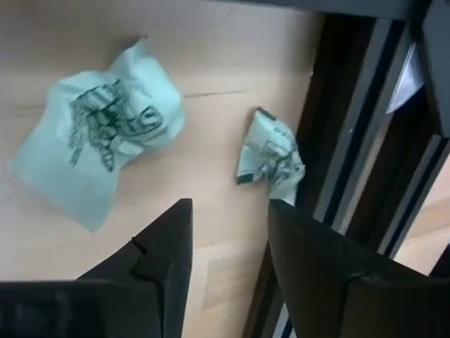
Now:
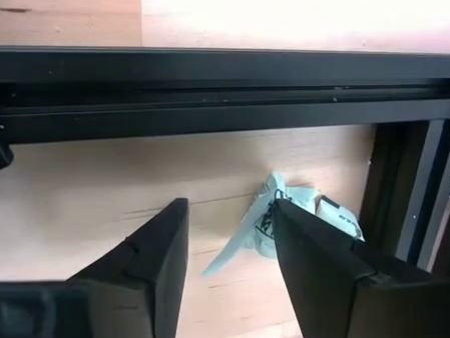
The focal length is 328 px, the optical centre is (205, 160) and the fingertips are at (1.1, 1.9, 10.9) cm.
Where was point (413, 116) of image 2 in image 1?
[361, 10]
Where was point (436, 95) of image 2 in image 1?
out of view
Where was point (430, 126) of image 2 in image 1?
[376, 27]
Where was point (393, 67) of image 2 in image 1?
out of view
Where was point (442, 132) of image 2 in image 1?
[388, 36]
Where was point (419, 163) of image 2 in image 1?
[360, 71]
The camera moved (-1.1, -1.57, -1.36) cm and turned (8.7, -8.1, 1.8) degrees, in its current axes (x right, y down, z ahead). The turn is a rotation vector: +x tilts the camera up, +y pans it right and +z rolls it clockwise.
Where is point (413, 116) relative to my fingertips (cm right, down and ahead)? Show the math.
Match in image 1: (361, 10)
Lens distortion: small
With the camera's turn undone = (361, 10) rotated by (-8.7, 8.1, -1.8) degrees = (407, 52)
Disparity in y = 52 − 116 = -64 px
Pixels from centre = 52 − 160 = -108 px
Depth = (focal length × move down − pixels from centre × move ahead) ÷ disparity = (328 × (-1.57) − (-108) × (-1.36)) ÷ (-64) = (-514.96 − 146.88) ÷ (-64) = -661.84 ÷ (-64) = 10.3 cm
Right of the camera = (x − centre x) × depth ÷ focal length = (413 − 205) × 10.3 ÷ 328 = 6.5 cm
Down from the camera = (y − centre y) × depth ÷ focal length = (116 − 160) × 10.3 ÷ 328 = -1.4 cm
Offset = (right, down, depth) − fingertips = (6.5, -1.4, 10.3) − (1.1, 1.9, 10.9) = (5.4, -3.3, -0.6) cm
Is that point where the fingertips would close? no
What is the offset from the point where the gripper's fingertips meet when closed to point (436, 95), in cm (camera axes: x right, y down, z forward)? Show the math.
Match in image 1: out of view, so can't triangulate
Depth by eye ≈ 10.2 cm
Right of the camera = (x − centre x) × depth ÷ focal length = (436 − 205) × 10.2 ÷ 328 = 7.2 cm
Down from the camera = (y − centre y) × depth ÷ focal length = (95 − 160) × 10.2 ÷ 328 = -2.0 cm
Offset = (right, down, depth) − fingertips = (7.2, -2.0, 10.2) − (1.1, 1.9, 10.9) = (6.1, -3.9, -0.7) cm
Is that point where the fingertips would close? no
